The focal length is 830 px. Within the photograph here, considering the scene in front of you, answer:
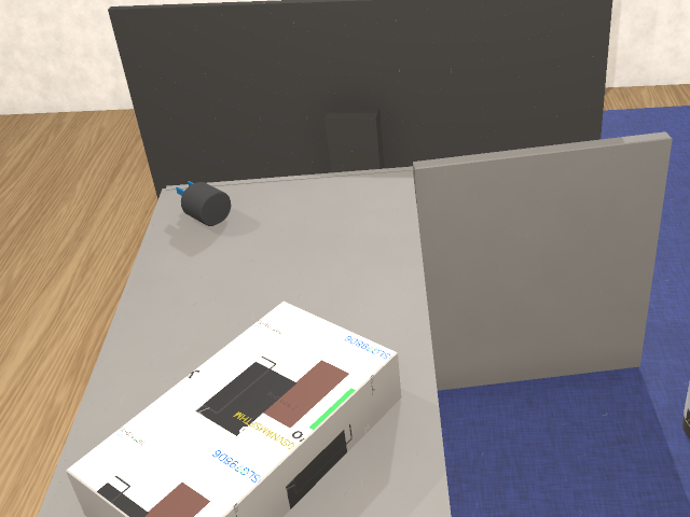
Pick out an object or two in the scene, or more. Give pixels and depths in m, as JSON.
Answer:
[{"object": "box", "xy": [245, 425], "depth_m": 0.462}, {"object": "plug", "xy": [205, 203], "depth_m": 0.696}]

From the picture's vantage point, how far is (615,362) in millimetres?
916

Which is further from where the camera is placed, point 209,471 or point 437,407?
point 437,407

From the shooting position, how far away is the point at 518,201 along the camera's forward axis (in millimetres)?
789

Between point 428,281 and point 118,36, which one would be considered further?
point 118,36

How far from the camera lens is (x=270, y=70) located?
0.889 m

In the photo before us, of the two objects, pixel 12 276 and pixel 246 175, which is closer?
pixel 246 175

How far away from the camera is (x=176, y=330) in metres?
0.601

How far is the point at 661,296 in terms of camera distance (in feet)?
3.352

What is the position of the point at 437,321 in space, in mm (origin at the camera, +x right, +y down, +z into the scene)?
(96, 66, 866)

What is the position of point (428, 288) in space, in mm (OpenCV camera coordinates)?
(84, 30, 840)

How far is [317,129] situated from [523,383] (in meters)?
0.363

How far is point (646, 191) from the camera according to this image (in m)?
0.792

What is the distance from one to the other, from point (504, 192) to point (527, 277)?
10.7 centimetres

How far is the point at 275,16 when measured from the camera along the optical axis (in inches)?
33.57

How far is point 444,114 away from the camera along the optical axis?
880 mm

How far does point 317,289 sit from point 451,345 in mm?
301

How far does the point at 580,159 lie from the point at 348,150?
0.251 meters
